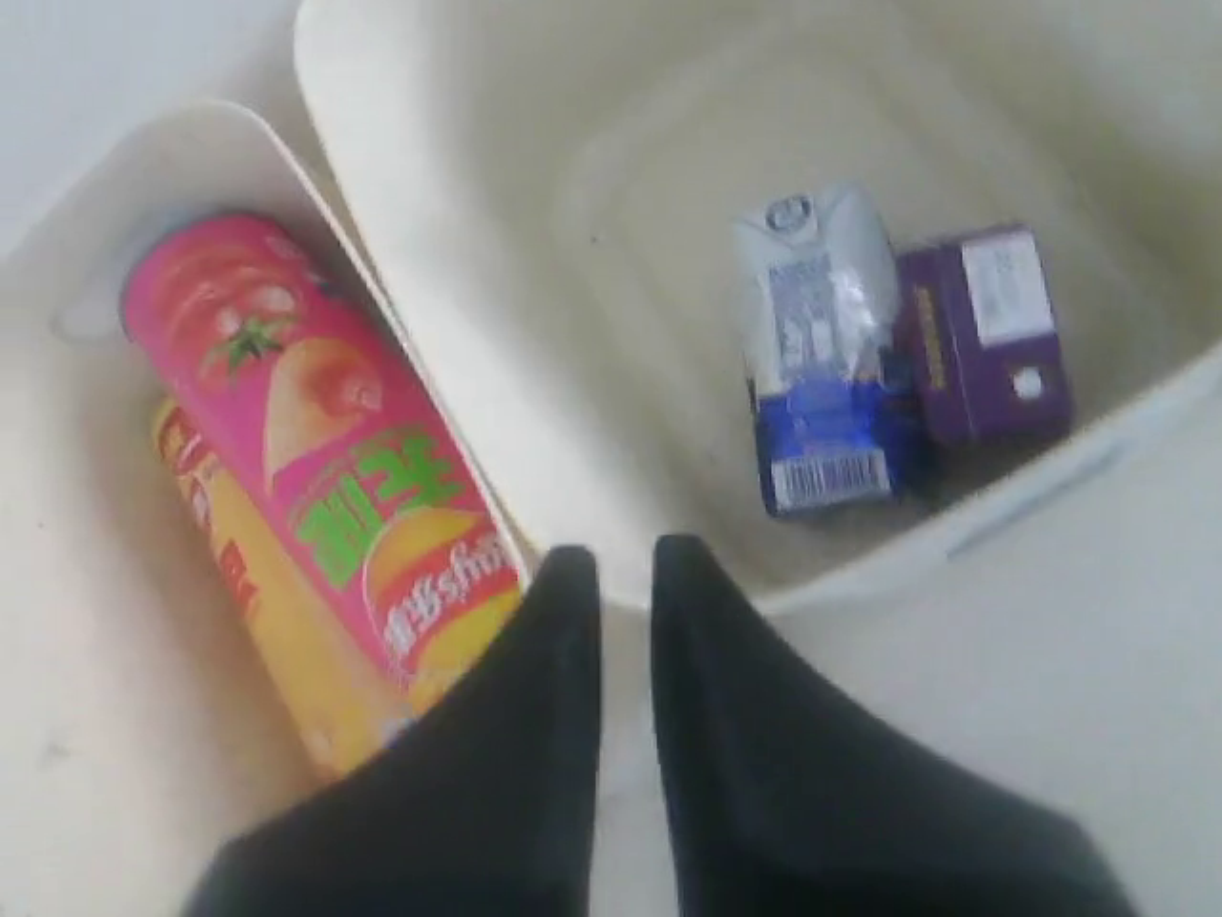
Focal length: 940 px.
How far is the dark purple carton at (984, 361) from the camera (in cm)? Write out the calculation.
True size ~ 5.2 cm
Opposite edges: (958, 238), (1000, 436)
Size in the image = sqrt((1000 - 958)**2 + (436 - 238)**2) = 202 px
Depth = focal length * true size / size in the image = 940 * 5.2 / 202 = 24.2 cm
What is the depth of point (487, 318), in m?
0.266
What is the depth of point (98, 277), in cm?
33.8
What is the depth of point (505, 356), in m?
0.256
